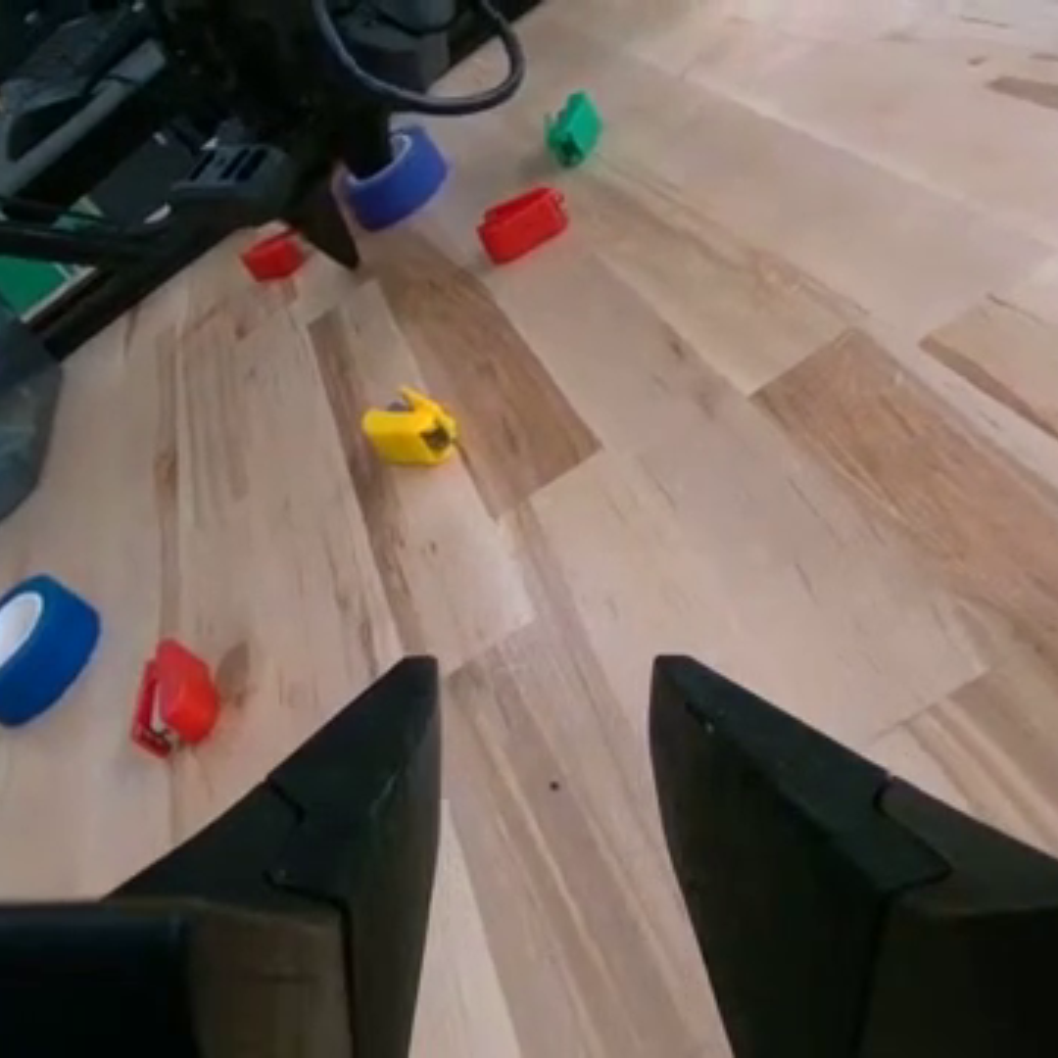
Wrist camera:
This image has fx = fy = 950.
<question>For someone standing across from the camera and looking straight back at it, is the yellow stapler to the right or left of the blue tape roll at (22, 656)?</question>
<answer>Left.</answer>
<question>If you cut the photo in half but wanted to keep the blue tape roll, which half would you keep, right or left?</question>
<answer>Left.</answer>
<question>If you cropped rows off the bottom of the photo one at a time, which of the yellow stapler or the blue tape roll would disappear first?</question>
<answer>The blue tape roll.</answer>
